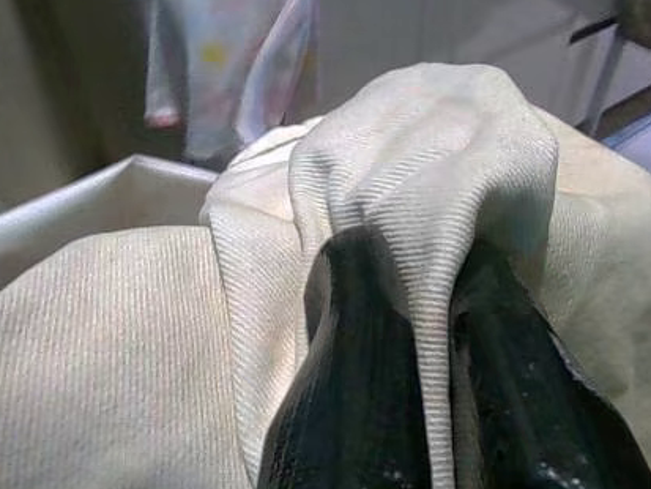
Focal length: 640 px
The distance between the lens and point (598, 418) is 0.061 m.
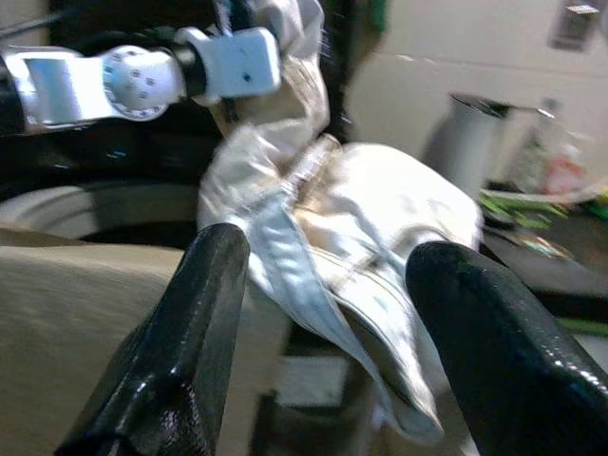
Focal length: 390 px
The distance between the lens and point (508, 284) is 0.071 m.
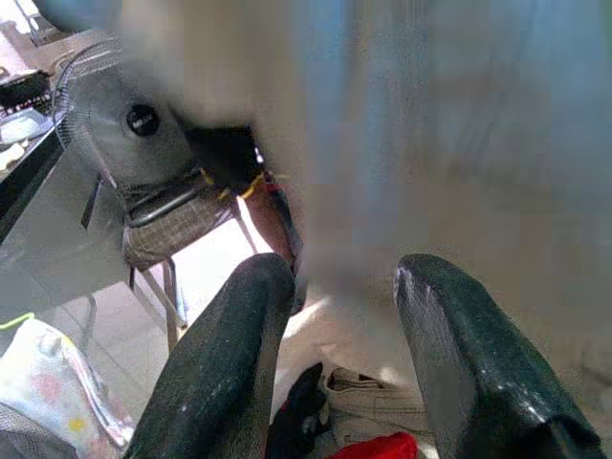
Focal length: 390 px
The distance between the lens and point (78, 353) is 0.535 m.
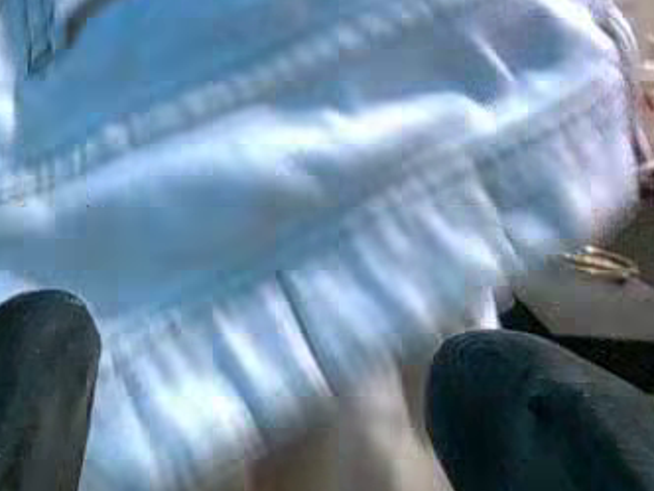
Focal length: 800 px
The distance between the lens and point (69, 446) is 0.079 m.
